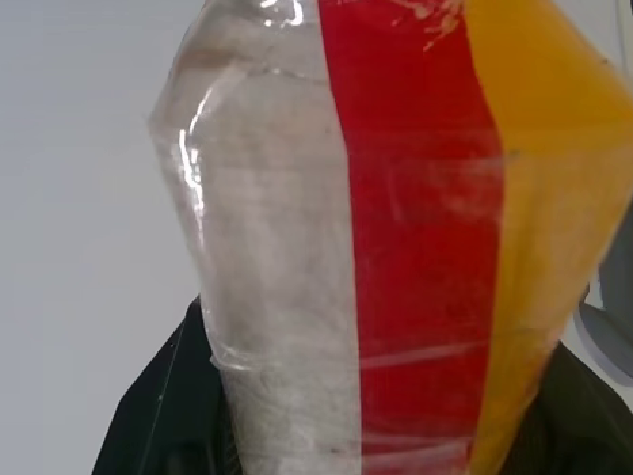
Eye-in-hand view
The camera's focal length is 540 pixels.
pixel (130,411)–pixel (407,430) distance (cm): 3.3
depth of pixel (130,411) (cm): 6.2
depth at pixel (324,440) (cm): 6.4
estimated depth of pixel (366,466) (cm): 6.6
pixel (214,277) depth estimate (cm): 6.3
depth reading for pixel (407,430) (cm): 6.3
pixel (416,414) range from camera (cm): 6.3
